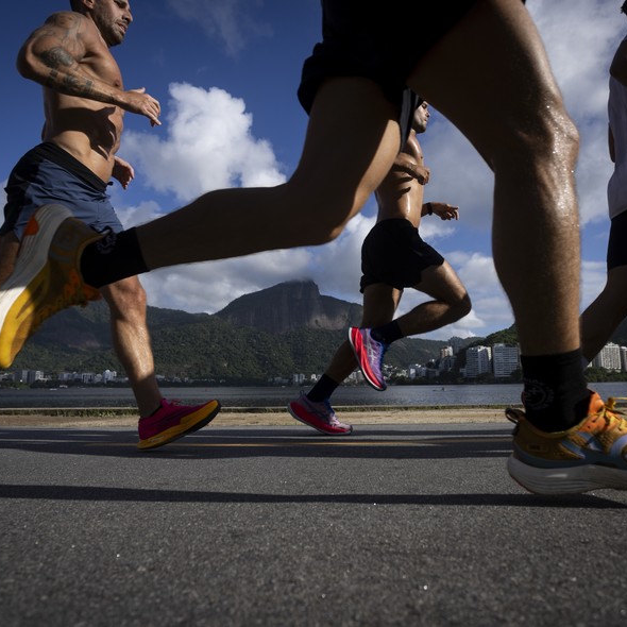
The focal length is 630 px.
Along the camera's viewing axis, the gold running sneaker at 608,455 is 1020 millimetres out.
Along the camera's viewing axis, the black ankle sock at 555,390 is 1028 millimetres out.
Along the camera's viewing axis, the pink running shoe at 174,422 is 1765 millimetres out.
Along the camera's viewing axis, the runner in black shorts at 390,281 is 2442 millimetres out.
Along the camera's viewing axis, pixel 344,61 is 1154 millimetres out.
